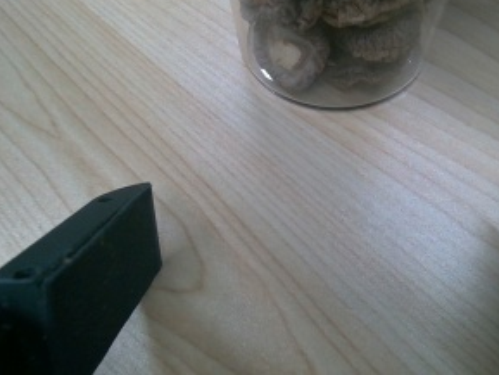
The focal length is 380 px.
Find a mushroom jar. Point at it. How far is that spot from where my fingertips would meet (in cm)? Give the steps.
Where the fingertips would meet: pixel (333, 189), depth ≈ 11.2 cm
Mushroom jar: pixel (337, 16), depth ≈ 9.2 cm
Ahead = object depth − fingertip depth = 9.2 − 11.2 = -2.0 cm
Right of the fingertips ≈ 0.0 cm
Down from the fingertips ≈ -4.3 cm
Total distance = √(ahead² + right² + down²) = √((-2.0)² + 0.0² + (-4.3)²) = 4.7 cm
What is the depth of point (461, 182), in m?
0.106
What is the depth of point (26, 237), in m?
0.100
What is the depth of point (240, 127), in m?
0.115
